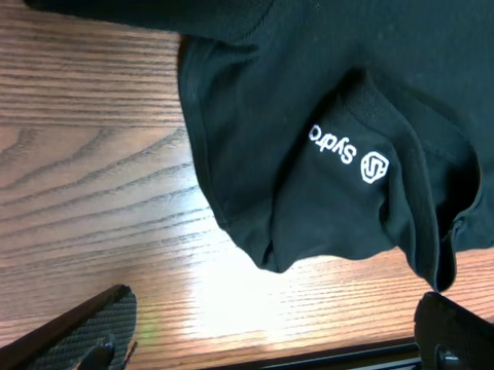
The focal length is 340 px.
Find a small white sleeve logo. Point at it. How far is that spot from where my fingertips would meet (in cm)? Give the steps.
Where the fingertips would meet: pixel (274, 304), depth ≈ 9.5 cm
Small white sleeve logo: pixel (374, 160), depth ≈ 17.3 cm
Ahead = object depth - fingertip depth = 17.3 - 9.5 = 7.8 cm
Right of the fingertips ≈ 5.1 cm
Down from the fingertips ≈ -4.7 cm
Total distance = √(ahead² + right² + down²) = √(7.8² + 5.1² + (-4.7)²) = 10.4 cm
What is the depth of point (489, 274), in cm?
27.4
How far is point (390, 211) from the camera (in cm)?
18.7
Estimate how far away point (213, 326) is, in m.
0.236
